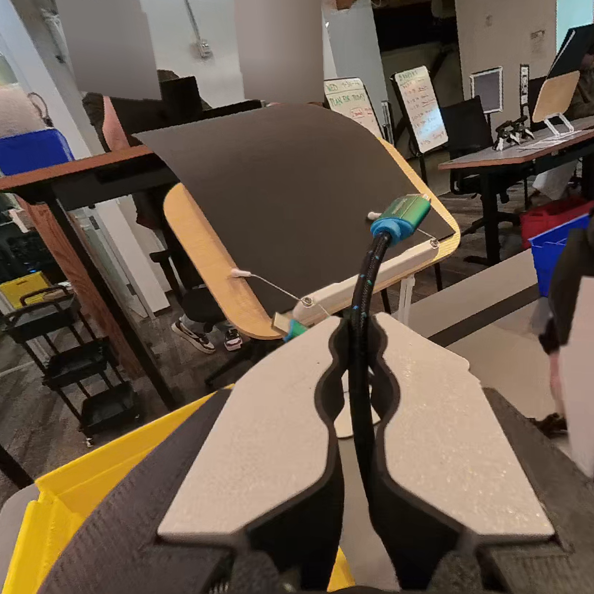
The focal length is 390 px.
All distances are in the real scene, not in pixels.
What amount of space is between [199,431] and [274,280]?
37.6 cm

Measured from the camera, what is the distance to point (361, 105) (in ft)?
5.466

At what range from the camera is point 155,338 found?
3.436 metres

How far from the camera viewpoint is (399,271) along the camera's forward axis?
0.477 m

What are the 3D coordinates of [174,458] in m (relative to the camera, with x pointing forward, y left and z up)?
(0.077, 0.023, -0.032)

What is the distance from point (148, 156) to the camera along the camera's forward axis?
1.608 m

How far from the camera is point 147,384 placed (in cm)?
264.2

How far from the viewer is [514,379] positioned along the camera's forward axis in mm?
457

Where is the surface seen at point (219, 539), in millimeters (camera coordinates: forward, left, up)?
(60, 12, -39)

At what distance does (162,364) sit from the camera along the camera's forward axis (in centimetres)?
289.7

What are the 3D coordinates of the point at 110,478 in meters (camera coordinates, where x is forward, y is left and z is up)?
(0.433, 0.196, -0.199)

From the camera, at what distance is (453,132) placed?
3.079 metres

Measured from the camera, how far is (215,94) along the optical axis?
4.470 m
